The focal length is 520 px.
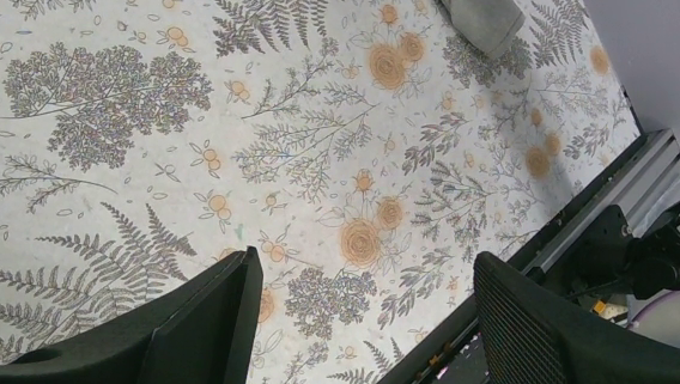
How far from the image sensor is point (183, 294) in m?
0.11

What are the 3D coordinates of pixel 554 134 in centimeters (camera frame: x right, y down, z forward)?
(26.0, -6.9, 60.6)

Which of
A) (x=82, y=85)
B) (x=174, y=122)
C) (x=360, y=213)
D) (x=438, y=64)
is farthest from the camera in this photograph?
(x=438, y=64)

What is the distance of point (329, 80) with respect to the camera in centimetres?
45.8

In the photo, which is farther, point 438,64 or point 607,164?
point 607,164

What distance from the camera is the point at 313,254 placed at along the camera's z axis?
0.42 metres

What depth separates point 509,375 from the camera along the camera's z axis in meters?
0.11

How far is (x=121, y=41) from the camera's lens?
0.38 m

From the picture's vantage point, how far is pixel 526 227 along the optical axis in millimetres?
555

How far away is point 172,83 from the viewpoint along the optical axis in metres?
0.39

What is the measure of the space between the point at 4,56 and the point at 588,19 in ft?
2.19

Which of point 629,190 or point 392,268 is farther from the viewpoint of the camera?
point 629,190

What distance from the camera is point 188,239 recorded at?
0.38m

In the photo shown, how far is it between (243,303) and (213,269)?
13 mm

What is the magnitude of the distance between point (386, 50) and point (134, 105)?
0.24 metres

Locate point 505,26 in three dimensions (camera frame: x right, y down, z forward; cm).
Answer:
(18.3, -18.2, 55.6)

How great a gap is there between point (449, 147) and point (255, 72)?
20.9 cm

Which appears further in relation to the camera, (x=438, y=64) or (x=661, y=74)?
(x=661, y=74)

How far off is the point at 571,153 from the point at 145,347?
626mm

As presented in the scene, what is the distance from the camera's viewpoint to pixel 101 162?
0.36 metres

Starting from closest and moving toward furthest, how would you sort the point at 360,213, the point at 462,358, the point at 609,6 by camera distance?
the point at 360,213 → the point at 462,358 → the point at 609,6

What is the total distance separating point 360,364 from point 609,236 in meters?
0.37

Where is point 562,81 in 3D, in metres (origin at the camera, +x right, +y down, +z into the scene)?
(0.280, -0.139, 0.630)
